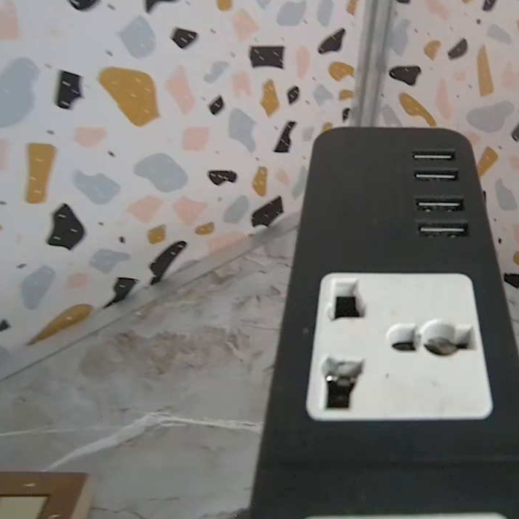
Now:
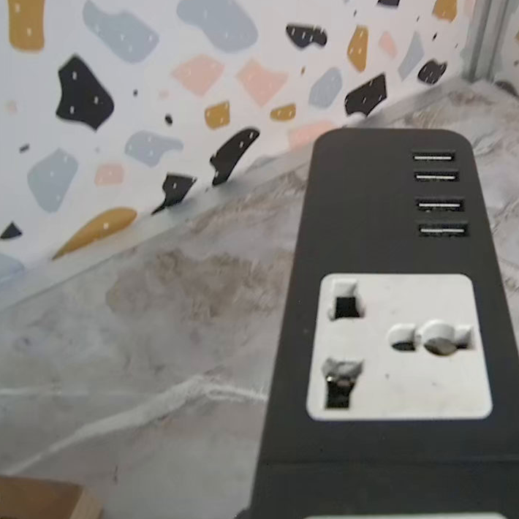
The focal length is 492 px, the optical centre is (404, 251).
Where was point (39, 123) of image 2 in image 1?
[34, 248]
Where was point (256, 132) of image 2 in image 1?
[184, 243]
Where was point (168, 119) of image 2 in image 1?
[121, 239]
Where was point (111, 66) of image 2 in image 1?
[86, 208]
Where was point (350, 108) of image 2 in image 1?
[255, 222]
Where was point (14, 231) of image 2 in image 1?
[4, 325]
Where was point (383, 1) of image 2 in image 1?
[277, 149]
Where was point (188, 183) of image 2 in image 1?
[132, 283]
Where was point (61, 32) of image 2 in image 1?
[57, 190]
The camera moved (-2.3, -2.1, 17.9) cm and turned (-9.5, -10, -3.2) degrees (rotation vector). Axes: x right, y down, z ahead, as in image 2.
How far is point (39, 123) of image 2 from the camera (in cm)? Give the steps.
In image 1: (34, 248)
Lens distortion: small, but non-square pixels can throw off triangulation
Estimated depth ~ 29.6 cm
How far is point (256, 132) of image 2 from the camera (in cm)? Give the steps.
In image 1: (184, 243)
Lens distortion: small, but non-square pixels can throw off triangulation
Estimated depth ~ 41.9 cm
